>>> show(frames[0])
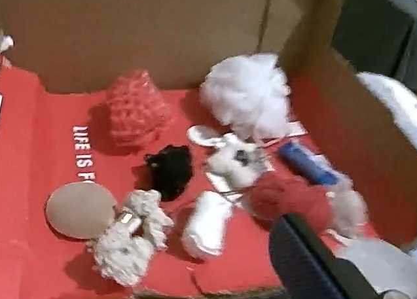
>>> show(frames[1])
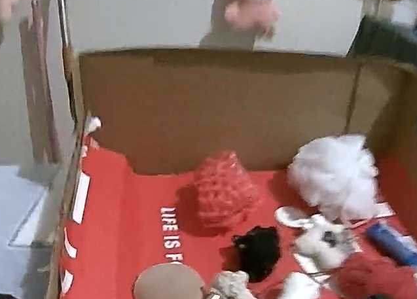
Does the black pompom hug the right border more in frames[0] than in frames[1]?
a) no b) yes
a
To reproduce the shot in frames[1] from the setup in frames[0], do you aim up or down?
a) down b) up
b
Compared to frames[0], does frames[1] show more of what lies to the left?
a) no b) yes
b
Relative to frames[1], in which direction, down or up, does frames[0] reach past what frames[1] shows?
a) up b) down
b
